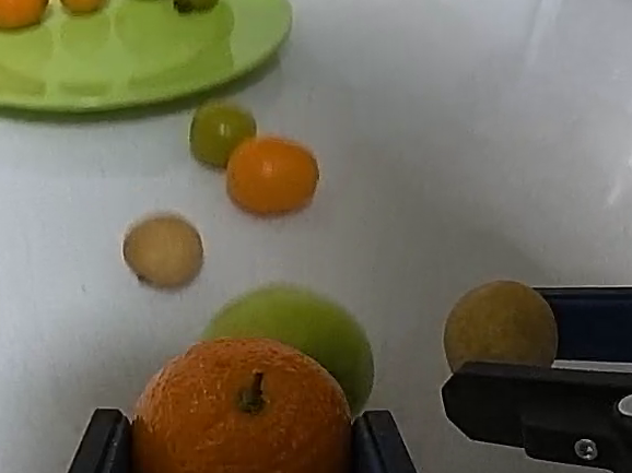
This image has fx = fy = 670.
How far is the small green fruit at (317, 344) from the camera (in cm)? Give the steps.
Physical size ≈ 4.4 cm
Edges: (232, 301), (373, 372)
Size in the image = √((373 - 232)² + (372 - 301)²) = 158 px
Depth = focal length · physical size / size in the image = 670 · 4.4 / 158 = 18.7 cm
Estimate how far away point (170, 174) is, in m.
0.289
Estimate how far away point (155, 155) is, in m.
0.297
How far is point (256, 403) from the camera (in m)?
0.107
